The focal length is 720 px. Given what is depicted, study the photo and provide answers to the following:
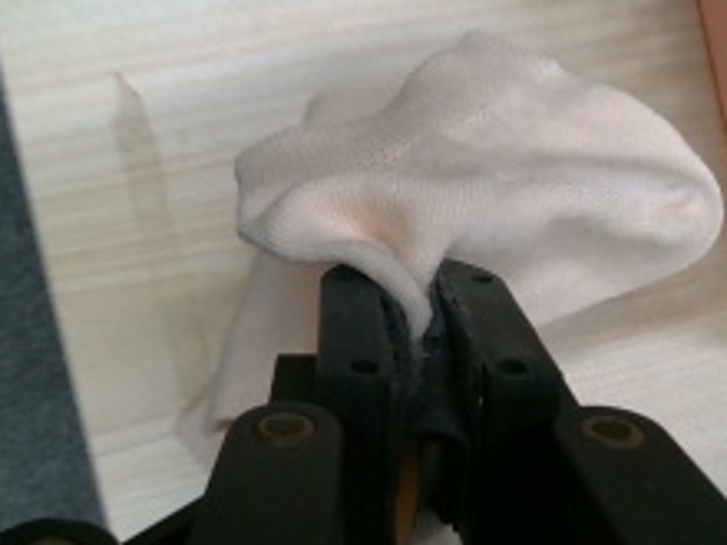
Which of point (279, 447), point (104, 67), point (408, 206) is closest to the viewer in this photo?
point (279, 447)

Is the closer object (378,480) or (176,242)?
(378,480)

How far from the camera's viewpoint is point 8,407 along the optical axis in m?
0.789

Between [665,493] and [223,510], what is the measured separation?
39mm

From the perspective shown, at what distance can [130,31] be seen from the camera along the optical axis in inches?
7.43

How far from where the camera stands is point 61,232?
18.8 cm

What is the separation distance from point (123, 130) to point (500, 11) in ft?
0.349

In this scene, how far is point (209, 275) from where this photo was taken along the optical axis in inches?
7.55

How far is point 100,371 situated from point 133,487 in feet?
0.107

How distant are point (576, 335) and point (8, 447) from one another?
30.27 inches

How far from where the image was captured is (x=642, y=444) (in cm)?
7.2

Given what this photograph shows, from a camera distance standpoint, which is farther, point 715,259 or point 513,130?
point 715,259

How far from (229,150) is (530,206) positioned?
104 millimetres

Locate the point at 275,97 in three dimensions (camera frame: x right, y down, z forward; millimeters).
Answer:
(-24, -47, 192)

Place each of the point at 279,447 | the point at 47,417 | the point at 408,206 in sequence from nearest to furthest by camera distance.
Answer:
the point at 279,447
the point at 408,206
the point at 47,417

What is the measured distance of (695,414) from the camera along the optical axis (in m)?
0.204

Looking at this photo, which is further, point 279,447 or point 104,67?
point 104,67

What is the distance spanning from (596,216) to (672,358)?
0.105 metres

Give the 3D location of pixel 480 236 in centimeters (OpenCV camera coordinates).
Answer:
(1.8, -0.6, 11.1)

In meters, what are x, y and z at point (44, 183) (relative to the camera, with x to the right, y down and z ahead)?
(-0.084, -0.024, 0.188)

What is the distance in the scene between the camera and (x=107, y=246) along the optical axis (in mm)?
189

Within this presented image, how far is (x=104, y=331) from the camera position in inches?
7.47

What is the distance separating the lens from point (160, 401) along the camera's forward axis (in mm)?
191
